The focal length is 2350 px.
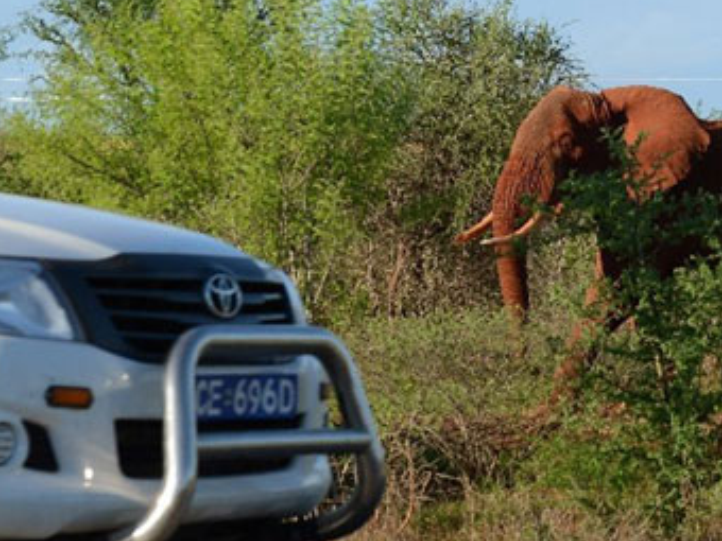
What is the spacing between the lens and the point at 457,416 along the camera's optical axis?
16.0 m

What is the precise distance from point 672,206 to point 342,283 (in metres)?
8.93

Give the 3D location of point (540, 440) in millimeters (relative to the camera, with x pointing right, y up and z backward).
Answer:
(1152, -1091, -15067)

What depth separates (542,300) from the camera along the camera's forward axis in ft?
84.5

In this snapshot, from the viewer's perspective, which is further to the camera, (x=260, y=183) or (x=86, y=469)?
(x=260, y=183)

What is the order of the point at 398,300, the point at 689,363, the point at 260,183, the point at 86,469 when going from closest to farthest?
the point at 86,469, the point at 689,363, the point at 260,183, the point at 398,300

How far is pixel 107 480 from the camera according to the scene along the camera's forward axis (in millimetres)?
6320

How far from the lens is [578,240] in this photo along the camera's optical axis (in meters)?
24.5

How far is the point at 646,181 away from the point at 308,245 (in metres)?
6.32

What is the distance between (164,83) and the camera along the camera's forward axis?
21348 millimetres

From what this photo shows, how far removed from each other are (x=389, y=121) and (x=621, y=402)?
9.77 m

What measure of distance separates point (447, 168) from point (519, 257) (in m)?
10.2

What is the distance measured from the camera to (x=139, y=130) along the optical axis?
2268 cm

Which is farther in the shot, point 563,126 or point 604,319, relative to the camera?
point 563,126

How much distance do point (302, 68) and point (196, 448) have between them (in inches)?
587

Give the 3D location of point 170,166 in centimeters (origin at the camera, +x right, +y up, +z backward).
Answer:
(-173, 94, -2139)

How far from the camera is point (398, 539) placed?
1386cm

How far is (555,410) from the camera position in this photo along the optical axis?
1500cm

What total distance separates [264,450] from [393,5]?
2524cm

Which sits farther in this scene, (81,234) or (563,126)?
(563,126)

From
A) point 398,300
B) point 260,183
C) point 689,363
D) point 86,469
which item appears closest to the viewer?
point 86,469

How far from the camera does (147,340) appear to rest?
256 inches

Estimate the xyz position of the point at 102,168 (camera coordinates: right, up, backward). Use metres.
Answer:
(-2.53, 1.00, -23.09)
